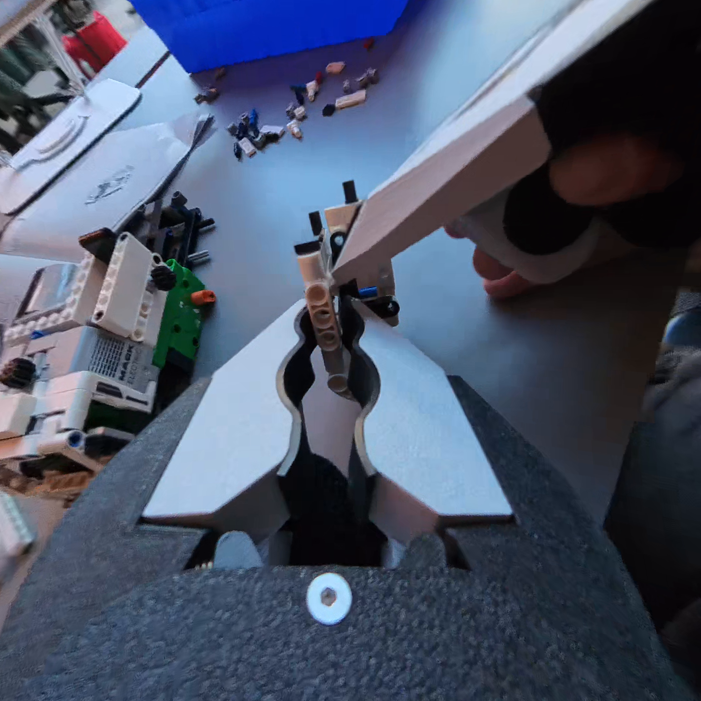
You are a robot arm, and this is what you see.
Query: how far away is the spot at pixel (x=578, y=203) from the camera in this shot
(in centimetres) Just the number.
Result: 9.5
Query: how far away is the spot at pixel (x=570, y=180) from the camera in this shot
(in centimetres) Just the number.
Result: 9.1
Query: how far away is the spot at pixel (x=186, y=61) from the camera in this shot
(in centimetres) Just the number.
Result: 40.4
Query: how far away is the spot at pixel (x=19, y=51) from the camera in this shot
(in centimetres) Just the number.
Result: 245.6
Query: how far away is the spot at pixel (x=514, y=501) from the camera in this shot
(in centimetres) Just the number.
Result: 6.8
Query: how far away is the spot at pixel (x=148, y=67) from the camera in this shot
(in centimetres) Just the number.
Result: 48.7
